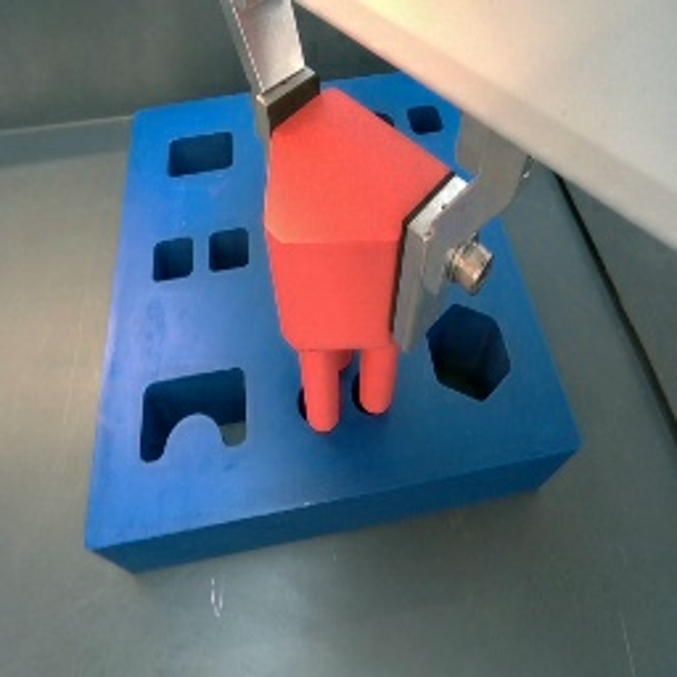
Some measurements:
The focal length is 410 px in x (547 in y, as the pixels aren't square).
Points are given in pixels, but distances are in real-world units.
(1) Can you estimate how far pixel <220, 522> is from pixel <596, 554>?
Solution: Approximately 19.7 cm
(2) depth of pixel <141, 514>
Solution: Approximately 18.2 cm
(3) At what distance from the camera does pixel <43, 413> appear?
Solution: Approximately 25.6 cm
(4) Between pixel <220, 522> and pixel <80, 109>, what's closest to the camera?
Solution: Pixel <220, 522>
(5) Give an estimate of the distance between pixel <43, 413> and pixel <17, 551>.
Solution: Approximately 6.2 cm
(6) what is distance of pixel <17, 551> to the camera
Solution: Approximately 22.4 cm
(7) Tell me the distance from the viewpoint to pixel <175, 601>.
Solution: Approximately 21.4 cm
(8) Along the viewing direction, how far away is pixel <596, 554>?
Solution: Approximately 22.0 cm
